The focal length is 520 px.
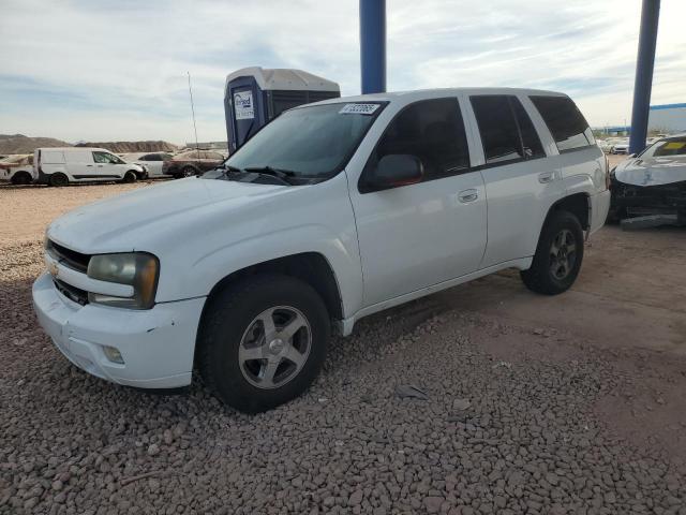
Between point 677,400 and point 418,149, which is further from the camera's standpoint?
point 418,149

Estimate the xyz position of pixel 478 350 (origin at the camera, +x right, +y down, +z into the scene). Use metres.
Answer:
(0.94, 0.64, 3.58)

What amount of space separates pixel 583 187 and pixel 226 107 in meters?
5.94

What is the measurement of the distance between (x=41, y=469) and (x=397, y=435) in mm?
1722

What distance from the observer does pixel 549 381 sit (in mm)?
3109

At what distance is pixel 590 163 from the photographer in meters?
4.67

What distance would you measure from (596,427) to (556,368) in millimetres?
656

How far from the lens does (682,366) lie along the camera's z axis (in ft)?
10.7

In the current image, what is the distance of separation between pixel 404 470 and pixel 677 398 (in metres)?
1.68

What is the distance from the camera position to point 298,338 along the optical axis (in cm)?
297

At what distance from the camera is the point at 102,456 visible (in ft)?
8.29

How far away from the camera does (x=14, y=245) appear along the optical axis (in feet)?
24.5

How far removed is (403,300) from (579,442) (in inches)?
52.4

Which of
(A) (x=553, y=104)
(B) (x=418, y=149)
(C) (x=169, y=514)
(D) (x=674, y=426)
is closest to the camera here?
(C) (x=169, y=514)

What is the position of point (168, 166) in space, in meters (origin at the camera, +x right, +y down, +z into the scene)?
(-7.34, -3.82, 21.84)

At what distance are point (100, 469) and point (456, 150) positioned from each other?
112 inches

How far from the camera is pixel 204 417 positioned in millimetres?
2859

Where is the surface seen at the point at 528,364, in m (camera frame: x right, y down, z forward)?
(1.20, 0.69, 3.34)

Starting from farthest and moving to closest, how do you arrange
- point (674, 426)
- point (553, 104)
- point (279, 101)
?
point (279, 101) > point (553, 104) > point (674, 426)

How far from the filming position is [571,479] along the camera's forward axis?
227cm

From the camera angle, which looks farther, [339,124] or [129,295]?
[339,124]

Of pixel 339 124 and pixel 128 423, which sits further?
pixel 339 124

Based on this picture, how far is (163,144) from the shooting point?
2258 inches
